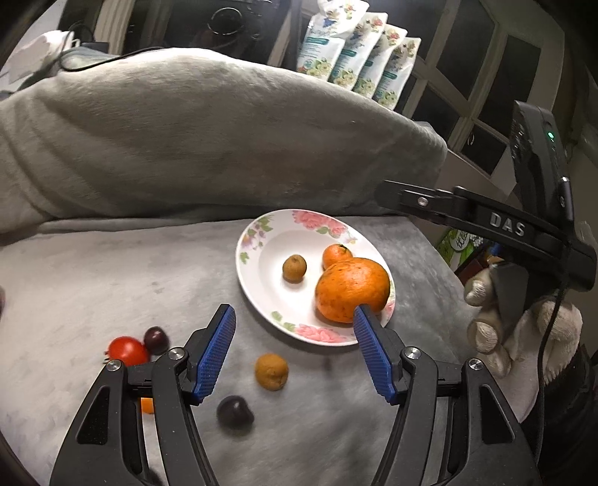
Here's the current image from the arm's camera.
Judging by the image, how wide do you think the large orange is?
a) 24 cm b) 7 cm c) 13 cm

b

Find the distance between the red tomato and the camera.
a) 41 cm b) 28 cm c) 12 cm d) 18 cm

c

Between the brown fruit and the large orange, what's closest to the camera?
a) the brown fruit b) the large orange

a

